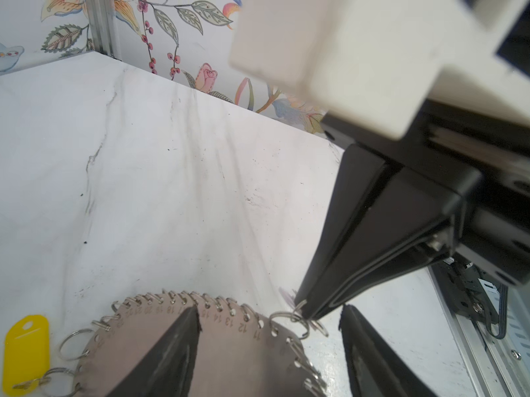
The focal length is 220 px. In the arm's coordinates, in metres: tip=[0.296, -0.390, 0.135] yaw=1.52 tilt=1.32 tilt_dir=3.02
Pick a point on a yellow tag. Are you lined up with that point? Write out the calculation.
Yellow tag: pixel (26, 363)
Where the gripper would land if it went straight down: (268, 321)
Error right in the image ≈ -0.138 m
Error up in the image ≈ 0.007 m, ignoring height (the point only appears below the landing spot because of the viewpoint)
Image right, in the arm's axes = (cos(yaw), sin(yaw)) = (cos(1.52), sin(1.52)) = (0.051, 0.999)
Image up, in the arm's axes = (-sin(yaw), cos(yaw)) = (-0.999, 0.051)
Move = error right * image right + error up * image up = -0.138 * (0.051, 0.999) + 0.007 * (-0.999, 0.051) = (-0.014, -0.138) m
Goal = tip + move = (0.296, -0.390) + (-0.014, -0.138) = (0.282, -0.528) m
Length of the move = sqrt((-0.014)^2 + (-0.138)^2) = 0.139 m
Lined up (within 0.02 m)? 0.139 >= 0.02, so no
